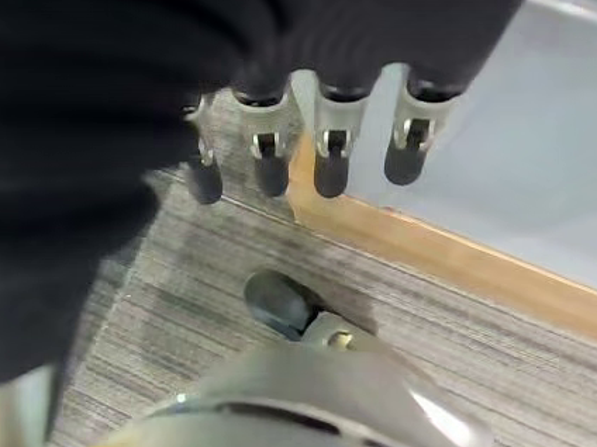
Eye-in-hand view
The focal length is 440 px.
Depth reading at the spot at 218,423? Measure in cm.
Roughly 10.2 centimetres from the viewpoint.
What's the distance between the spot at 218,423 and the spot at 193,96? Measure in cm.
Estimated: 7.7 centimetres.
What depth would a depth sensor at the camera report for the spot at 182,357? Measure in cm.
Estimated at 55.5 centimetres.
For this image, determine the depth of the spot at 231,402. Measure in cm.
About 13.0 centimetres from the camera.
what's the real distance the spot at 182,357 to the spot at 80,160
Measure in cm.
Roughly 54.9 centimetres.
